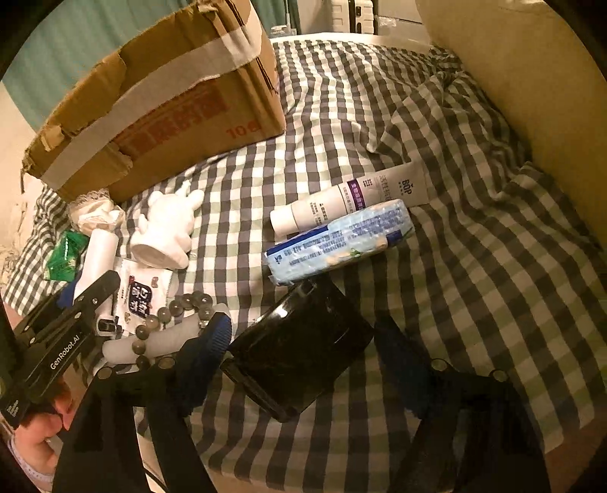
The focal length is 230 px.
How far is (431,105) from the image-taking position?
132 mm

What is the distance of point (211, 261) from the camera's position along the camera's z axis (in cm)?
16.3

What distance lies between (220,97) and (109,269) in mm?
171

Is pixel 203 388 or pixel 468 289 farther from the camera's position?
pixel 468 289

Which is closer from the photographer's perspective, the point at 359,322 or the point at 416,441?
the point at 416,441

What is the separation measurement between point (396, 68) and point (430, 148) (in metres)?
0.186

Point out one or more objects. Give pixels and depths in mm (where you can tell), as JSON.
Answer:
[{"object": "purple band", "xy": [356, 195]}, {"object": "blue-and-white tissue pack", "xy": [342, 242], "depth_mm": 107}]

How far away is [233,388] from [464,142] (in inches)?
9.05

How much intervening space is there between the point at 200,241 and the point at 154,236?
0.127ft

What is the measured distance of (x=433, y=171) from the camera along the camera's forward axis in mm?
144

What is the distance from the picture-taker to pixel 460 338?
10.0cm

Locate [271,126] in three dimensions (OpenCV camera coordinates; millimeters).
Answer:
(-29, -113, 176)

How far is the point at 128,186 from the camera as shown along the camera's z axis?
16.9 cm

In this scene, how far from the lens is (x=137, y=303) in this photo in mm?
149

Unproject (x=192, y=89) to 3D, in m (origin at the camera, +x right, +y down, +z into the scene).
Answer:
(-0.079, -0.117, 0.116)

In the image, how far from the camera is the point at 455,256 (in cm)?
12.8

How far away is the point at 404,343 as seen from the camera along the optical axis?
86 millimetres
